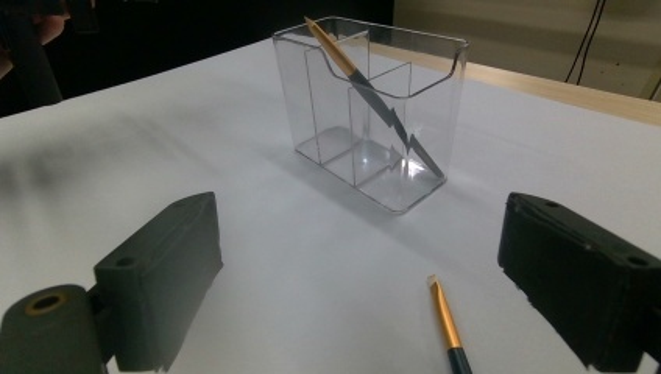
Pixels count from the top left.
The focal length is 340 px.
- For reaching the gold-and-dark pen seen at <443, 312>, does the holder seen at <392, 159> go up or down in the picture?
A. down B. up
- A
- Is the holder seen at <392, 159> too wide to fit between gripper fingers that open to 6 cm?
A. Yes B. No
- A
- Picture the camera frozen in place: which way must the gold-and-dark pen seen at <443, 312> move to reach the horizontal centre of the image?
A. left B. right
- A
